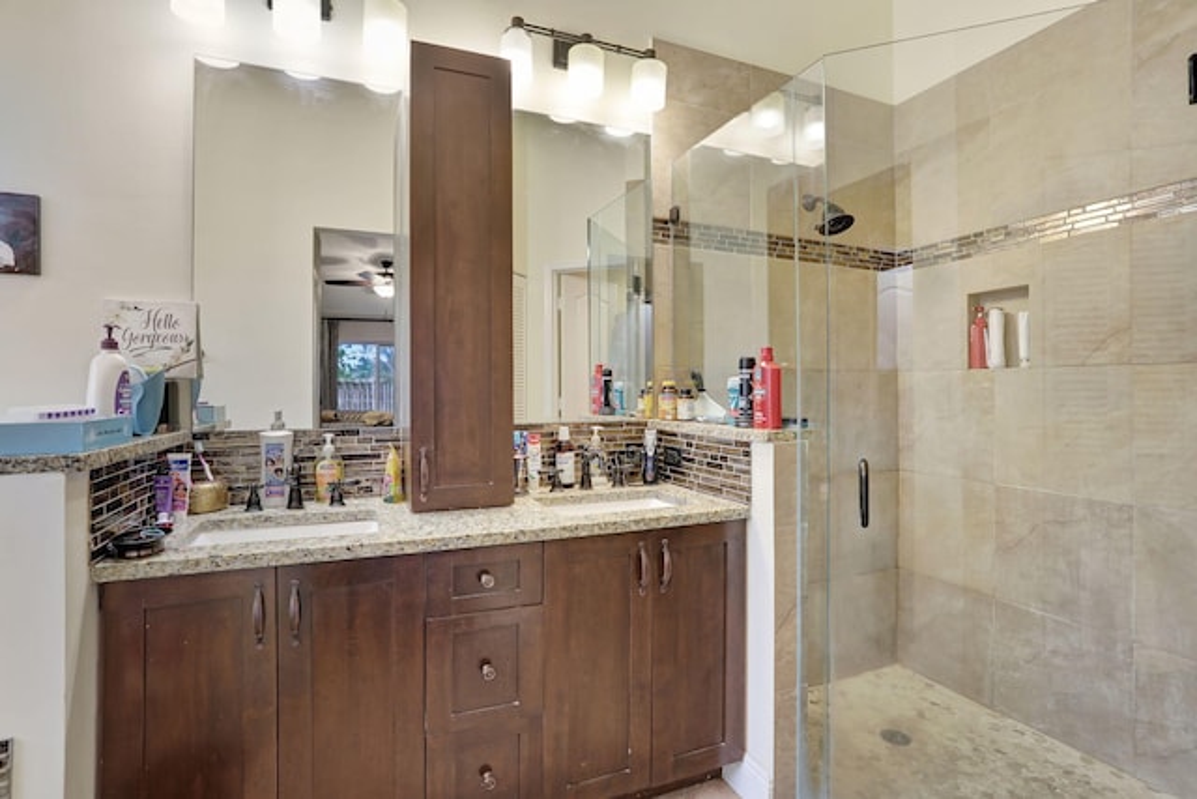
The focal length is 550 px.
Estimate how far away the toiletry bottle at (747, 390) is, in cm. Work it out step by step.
Opposite edges: (747, 356), (743, 424)
Actual size ≈ 22.7 cm
Size in pixels = √((747 - 743)² + (424 - 356)²) = 68 px
Distance from the camera = focal length · actual size / size in pixels = 550 · 22.7 / 68 = 183.6 cm
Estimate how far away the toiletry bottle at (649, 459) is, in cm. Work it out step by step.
Opposite edges: (649, 427), (649, 484)
Actual size ≈ 21.9 cm
Size in pixels = 484 - 427 = 57 px
Distance from the camera = focal length · actual size / size in pixels = 550 · 21.9 / 57 = 211.3 cm
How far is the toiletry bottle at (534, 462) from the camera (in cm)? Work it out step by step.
Opposite edges: (534, 432), (534, 491)
Actual size ≈ 21.4 cm
Size in pixels = 491 - 432 = 59 px
Distance from the camera = focal length · actual size / size in pixels = 550 · 21.4 / 59 = 199.5 cm
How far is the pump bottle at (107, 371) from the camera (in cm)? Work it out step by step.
Opposite edges: (111, 324), (106, 417)
Actual size ≈ 22.0 cm
Size in pixels = √((111 - 106)² + (417 - 324)²) = 93 px
Distance from the camera = focal length · actual size / size in pixels = 550 · 22.0 / 93 = 130.1 cm
